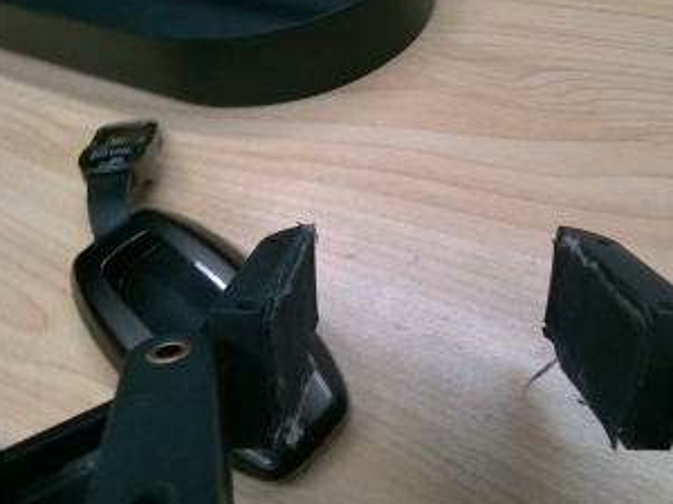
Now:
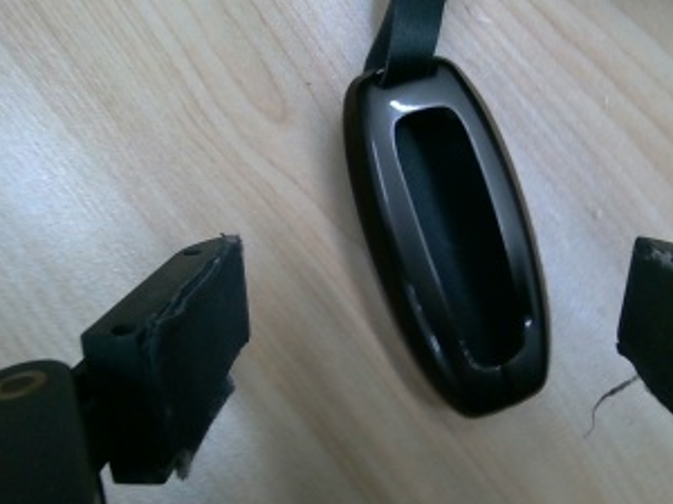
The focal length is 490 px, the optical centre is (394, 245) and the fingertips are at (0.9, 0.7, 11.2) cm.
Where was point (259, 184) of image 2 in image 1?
[28, 386]
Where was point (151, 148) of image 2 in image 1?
out of view
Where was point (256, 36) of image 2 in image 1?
[16, 280]
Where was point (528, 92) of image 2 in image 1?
[252, 205]
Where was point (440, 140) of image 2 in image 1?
[166, 265]
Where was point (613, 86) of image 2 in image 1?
[322, 165]
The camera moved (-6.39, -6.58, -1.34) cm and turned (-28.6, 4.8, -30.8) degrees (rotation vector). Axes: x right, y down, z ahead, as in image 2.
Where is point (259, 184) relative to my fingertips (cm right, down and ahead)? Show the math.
Match in image 1: (28, 386)
Lens distortion: small
Corrected for the turn = (28, 386) rotated by (28.6, -4.8, 30.8) degrees = (-31, -109)
Parallax in y = -109 − 184 = -293 px
Pixels from centre = -109 − 245 = -354 px
Depth = (focal length × move down − pixels from centre × move ahead) / parallax = (490 × (-6.58) − (-354) × (-1.34)) / (-293) = (-3224.2 − 474.36) / (-293) = -3698.56 / (-293) = 12.6 cm
Right of the camera = (x − centre x) × depth / focal length = (259 − 394) × 12.6 / 490 = -3.5 cm
Down from the camera = (y − centre y) × depth / focal length = (184 − 245) × 12.6 / 490 = -1.6 cm
Offset = (right, down, depth) − fingertips = (-3.5, -1.6, 12.6) − (0.9, 0.7, 11.2) = (-4.4, -2.3, 1.4) cm
Would the fingertips close on that exact spot? no
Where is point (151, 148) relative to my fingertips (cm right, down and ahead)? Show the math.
Match in image 1: out of view, so can't triangulate
Estimated depth ≈ 12.2 cm
Right of the camera = (x − centre x) × depth / focal length = (151 − 394) × 12.2 / 490 = -6.1 cm
Down from the camera = (y − centre y) × depth / focal length = (148 − 245) × 12.2 / 490 = -2.4 cm
Offset = (right, down, depth) − fingertips = (-6.1, -2.4, 12.2) − (0.9, 0.7, 11.2) = (-7.0, -3.1, 1.0) cm
Would the fingertips close on that exact spot? no
